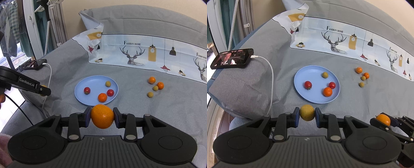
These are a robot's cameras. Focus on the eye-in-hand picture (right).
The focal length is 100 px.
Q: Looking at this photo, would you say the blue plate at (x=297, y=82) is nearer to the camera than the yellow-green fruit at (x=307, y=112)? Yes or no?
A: No
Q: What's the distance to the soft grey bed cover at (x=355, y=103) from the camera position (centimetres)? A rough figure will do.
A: About 38 centimetres.
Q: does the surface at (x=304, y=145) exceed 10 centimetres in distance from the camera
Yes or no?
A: No
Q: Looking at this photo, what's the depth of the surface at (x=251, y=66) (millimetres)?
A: The surface at (x=251, y=66) sits about 233 millimetres away.
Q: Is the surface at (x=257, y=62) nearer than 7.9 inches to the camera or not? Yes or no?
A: No
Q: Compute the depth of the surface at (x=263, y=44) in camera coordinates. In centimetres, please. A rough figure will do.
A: Around 30 centimetres.
